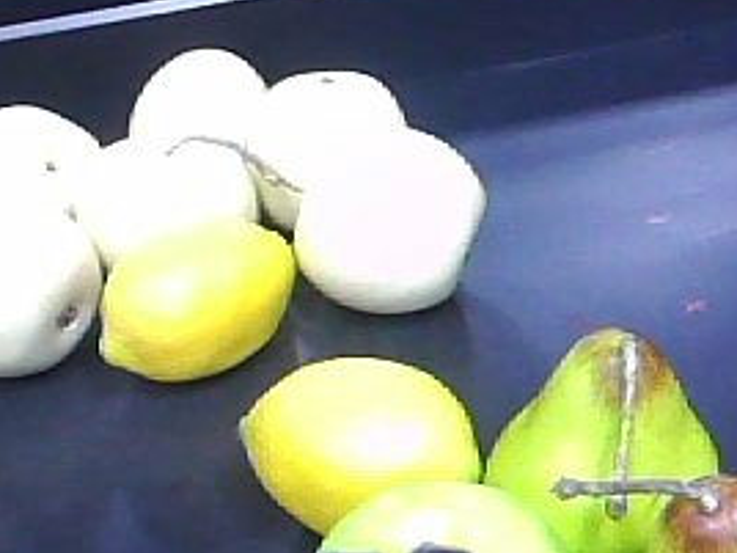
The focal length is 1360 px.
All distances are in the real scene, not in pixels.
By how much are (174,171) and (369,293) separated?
11.2 cm

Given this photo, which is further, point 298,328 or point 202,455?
point 298,328

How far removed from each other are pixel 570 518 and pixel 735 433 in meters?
0.121

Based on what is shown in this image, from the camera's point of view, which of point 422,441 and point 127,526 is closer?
point 422,441

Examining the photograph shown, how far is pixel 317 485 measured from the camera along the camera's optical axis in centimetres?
45.7

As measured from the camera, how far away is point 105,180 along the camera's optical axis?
0.627m

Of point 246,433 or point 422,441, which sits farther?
point 246,433

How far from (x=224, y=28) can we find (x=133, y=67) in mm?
58

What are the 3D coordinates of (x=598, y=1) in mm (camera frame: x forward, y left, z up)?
(811, -136, 163)

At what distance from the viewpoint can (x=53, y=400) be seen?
597mm

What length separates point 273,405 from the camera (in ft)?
1.569

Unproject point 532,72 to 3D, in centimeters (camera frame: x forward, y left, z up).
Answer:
(81.4, -9.7, 12.1)

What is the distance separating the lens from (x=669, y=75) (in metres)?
0.781

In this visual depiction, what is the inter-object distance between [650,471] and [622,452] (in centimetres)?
1.6

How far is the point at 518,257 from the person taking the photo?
63.8 cm

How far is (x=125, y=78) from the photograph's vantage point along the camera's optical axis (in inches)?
31.70

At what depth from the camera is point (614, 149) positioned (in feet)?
2.345

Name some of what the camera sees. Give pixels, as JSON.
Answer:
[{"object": "green apple", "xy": [474, 551]}]
